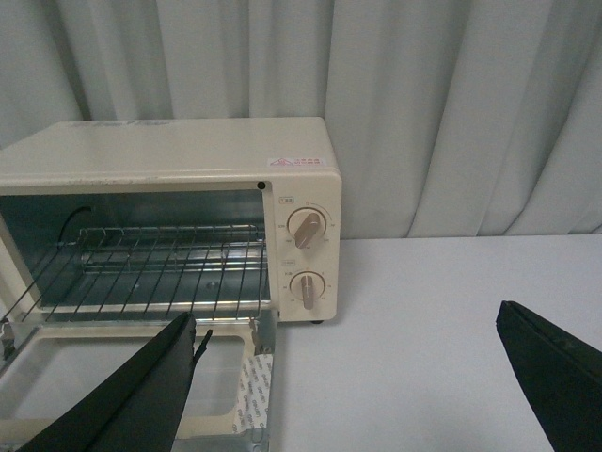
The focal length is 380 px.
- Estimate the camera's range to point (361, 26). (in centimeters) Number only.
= 43.7
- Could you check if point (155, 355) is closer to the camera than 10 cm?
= Yes.
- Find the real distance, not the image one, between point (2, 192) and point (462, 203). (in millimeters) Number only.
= 567
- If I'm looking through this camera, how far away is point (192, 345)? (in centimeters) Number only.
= 10.0
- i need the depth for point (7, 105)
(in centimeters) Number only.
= 47.4
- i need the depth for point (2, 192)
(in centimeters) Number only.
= 32.6
